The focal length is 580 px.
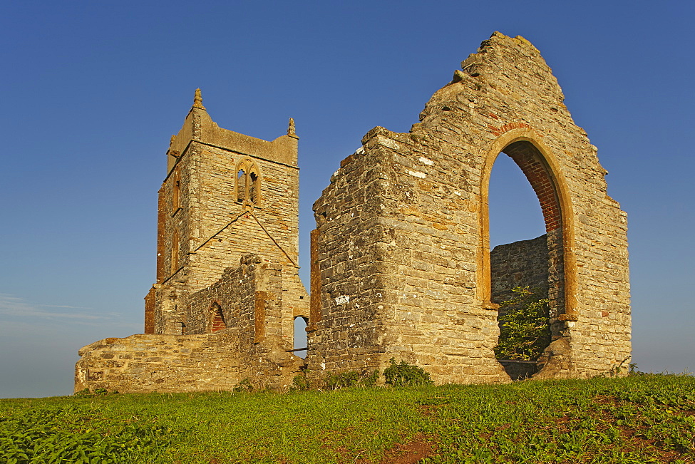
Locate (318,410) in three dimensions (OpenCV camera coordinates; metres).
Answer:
(-0.34, 2.06, 6.69)

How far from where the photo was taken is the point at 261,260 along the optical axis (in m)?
13.8

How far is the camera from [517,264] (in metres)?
14.2

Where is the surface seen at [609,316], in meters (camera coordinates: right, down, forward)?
(5.63, 1.81, 12.56)

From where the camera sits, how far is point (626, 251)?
13505 mm

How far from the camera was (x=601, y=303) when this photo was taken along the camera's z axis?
12.4 metres

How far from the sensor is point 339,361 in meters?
9.46

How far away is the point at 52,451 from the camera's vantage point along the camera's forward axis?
531 centimetres

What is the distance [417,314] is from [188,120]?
18917mm

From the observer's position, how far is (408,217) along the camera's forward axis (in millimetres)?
9458

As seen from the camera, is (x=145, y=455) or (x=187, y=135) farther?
(x=187, y=135)

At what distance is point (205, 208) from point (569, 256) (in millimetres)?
15788

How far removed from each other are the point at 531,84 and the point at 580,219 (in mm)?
3072

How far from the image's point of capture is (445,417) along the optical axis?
5.88 m

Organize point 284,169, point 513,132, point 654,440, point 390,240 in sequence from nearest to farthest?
point 654,440
point 390,240
point 513,132
point 284,169

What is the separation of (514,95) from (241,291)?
7.78 m

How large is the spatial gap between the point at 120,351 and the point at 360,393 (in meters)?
6.89

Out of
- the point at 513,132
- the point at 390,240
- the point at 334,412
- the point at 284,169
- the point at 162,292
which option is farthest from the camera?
the point at 284,169

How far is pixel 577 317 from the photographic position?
11715 mm

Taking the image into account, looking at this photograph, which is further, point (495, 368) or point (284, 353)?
point (284, 353)

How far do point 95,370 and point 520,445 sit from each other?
9.65 m

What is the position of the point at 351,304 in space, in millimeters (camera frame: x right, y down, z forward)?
(57, 1171, 9382)

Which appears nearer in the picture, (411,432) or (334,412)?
(411,432)
